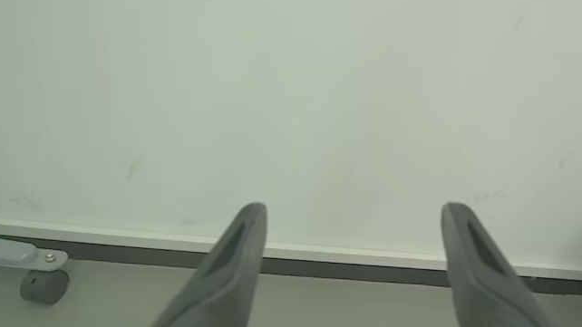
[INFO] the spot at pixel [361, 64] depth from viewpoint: 59.2 cm
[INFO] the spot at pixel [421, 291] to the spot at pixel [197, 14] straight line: 57.6 cm
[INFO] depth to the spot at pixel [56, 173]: 71.4 cm
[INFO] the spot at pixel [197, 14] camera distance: 57.8 cm
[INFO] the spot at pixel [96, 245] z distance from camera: 77.2 cm
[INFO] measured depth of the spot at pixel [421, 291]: 76.8 cm
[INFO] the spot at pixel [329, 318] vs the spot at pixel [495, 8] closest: the spot at pixel [495, 8]
